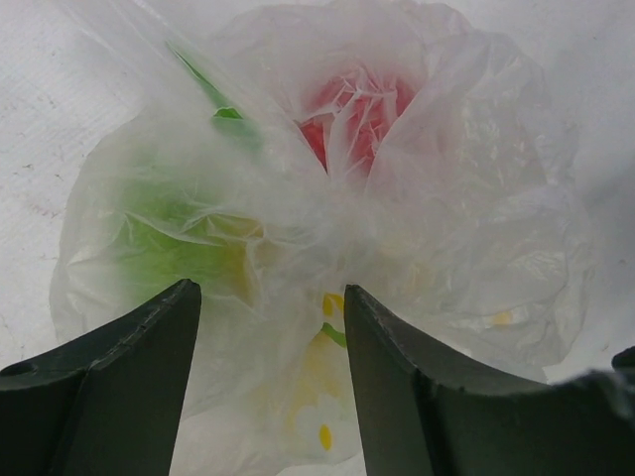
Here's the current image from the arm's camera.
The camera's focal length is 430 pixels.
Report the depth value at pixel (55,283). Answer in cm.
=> approximately 22.7 cm
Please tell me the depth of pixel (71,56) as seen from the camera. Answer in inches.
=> approximately 9.2 in
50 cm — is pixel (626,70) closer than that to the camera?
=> yep
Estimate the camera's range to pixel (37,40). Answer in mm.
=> approximately 229 mm
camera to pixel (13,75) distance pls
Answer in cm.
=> approximately 22.8 cm
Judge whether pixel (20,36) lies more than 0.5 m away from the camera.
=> nope
